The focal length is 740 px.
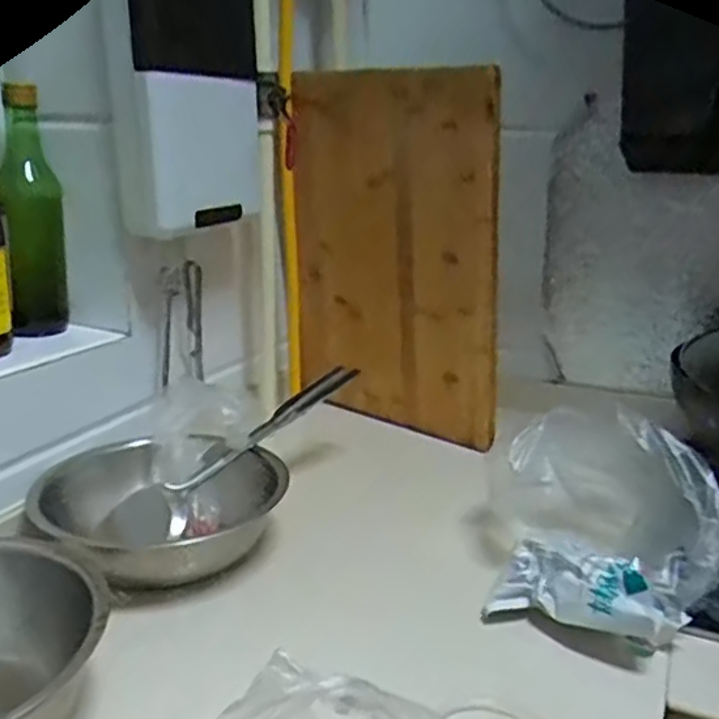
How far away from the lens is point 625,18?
0.872 meters

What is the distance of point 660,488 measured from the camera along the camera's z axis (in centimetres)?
66.9

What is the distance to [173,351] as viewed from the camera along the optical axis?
85.3 cm

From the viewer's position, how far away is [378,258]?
994 millimetres

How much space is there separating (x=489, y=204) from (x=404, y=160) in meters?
0.139

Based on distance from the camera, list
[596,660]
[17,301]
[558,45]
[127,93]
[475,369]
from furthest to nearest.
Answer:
[558,45], [475,369], [17,301], [127,93], [596,660]

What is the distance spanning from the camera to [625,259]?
3.282 ft

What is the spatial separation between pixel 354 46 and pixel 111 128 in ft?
1.652

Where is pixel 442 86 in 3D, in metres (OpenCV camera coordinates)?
(0.093, -0.304, 0.822)

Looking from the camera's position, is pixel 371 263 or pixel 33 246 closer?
pixel 33 246

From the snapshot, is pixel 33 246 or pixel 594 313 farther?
pixel 594 313

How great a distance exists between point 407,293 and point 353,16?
17.20 inches

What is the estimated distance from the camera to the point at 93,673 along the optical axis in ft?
1.761

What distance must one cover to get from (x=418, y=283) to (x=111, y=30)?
1.495 feet

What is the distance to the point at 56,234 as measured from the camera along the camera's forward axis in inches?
30.63

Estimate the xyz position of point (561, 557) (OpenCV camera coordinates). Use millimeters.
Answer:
(162, 158, 589)

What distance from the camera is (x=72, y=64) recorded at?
0.717 metres

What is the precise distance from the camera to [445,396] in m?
0.979

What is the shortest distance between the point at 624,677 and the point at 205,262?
71.5 centimetres

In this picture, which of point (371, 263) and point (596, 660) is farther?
point (371, 263)

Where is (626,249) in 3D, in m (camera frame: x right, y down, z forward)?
(0.353, -0.146, 0.973)

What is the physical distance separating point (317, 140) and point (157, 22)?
30.6 cm

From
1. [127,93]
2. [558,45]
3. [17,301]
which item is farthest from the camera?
[558,45]
